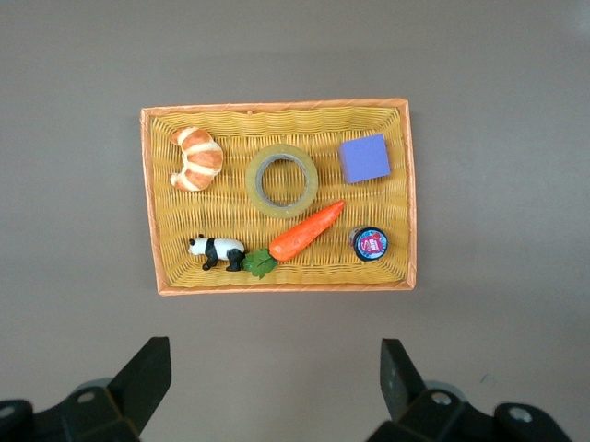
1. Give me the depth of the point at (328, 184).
approx. 58.9 cm
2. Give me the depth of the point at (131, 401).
approx. 11.8 cm
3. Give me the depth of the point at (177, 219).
approx. 58.5 cm
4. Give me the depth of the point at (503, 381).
approx. 61.1 cm
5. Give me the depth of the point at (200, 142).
approx. 54.2 cm
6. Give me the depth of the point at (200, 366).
approx. 61.9 cm
